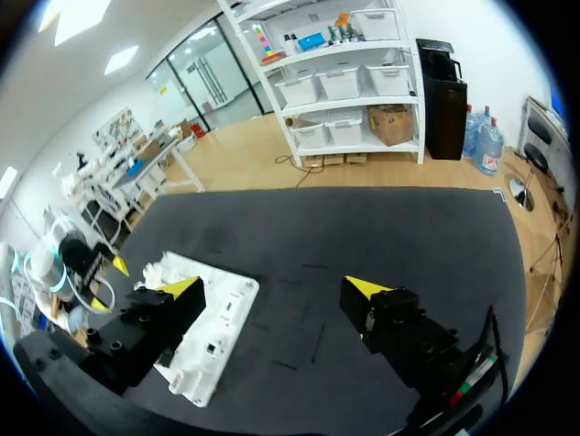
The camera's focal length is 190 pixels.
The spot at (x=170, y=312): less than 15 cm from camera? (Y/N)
Y
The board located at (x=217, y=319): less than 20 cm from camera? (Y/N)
N
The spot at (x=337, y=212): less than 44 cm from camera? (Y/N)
Y
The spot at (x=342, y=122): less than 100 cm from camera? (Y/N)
N
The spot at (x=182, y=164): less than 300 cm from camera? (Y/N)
Y
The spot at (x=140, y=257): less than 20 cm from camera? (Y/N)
N
